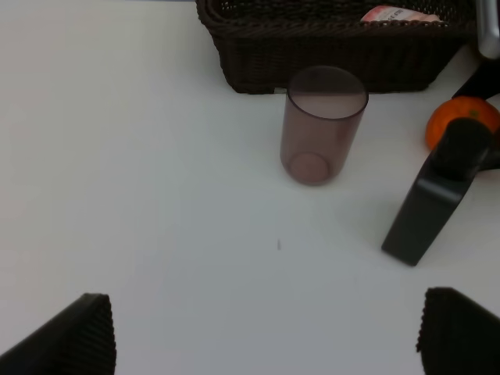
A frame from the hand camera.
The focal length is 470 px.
lateral delta fingertips to the cup at pixel (322,126)
In m, please. Use signs: + is right. +0.054
Give the straight-line distance between the pump bottle at pixel (437,196) and the tool tip. In m, please. 0.250
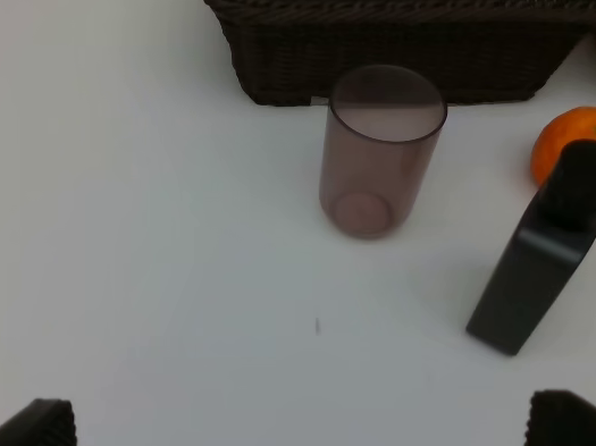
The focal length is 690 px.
lateral delta fingertips to the cup at pixel (379,152)
In m, please. Positive means right. +0.053
